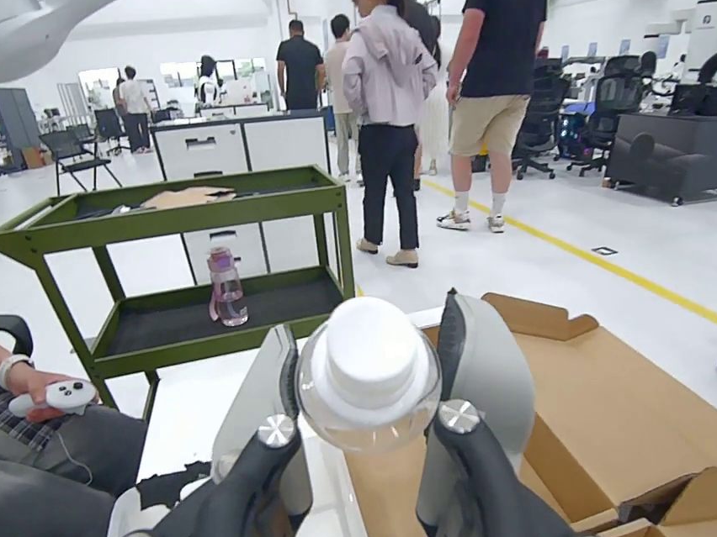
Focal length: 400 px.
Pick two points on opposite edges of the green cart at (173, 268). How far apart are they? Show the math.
True span: about 66.7 cm
Edges: (62, 326), (339, 183)
Span in pixels = sqrt((339 - 62)^2 + (326 - 183)^2) = 312 px
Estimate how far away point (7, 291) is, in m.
2.350
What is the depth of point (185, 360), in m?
0.976
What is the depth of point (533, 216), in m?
2.976
